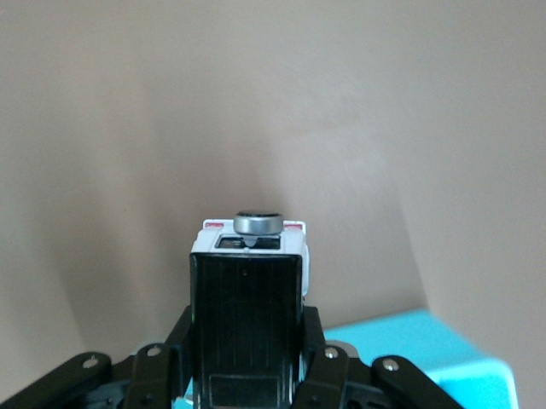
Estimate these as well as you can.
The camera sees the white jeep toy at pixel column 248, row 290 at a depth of 0.128 m.
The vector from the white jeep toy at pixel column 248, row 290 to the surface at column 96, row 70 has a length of 0.269 m.
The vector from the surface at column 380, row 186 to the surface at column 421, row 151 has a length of 0.047 m.
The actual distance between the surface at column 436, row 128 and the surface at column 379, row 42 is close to 0.090 m.
